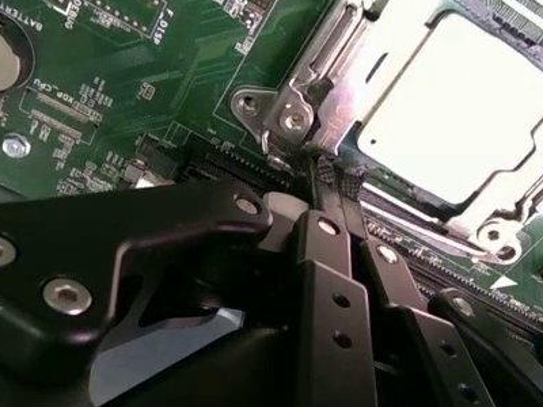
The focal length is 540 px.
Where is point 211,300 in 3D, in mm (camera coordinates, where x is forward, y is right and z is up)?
(110, -12, -20)

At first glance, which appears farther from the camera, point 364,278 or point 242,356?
point 364,278

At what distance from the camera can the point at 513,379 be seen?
0.10 meters

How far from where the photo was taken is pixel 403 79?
0.14m

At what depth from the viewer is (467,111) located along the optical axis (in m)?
0.14

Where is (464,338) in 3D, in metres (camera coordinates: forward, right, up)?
(0.110, 0.040, -0.028)

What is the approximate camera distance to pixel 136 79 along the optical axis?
0.15m

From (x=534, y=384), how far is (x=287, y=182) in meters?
0.09

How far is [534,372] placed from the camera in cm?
10.2

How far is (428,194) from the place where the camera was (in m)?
0.16

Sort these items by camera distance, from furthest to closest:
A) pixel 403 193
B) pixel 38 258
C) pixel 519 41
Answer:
pixel 403 193, pixel 519 41, pixel 38 258

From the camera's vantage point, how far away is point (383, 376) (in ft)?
0.30

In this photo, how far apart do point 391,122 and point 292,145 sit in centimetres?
2.8

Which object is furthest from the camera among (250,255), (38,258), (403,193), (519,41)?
(403,193)

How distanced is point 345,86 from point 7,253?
92 mm

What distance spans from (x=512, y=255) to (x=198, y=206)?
0.367 feet

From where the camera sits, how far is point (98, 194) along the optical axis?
94 millimetres

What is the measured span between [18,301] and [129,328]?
0.03 meters

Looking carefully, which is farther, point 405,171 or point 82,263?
point 405,171

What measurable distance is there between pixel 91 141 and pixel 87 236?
79mm

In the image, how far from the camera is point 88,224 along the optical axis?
3.45 inches

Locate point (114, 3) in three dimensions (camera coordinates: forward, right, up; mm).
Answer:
(137, -40, 51)
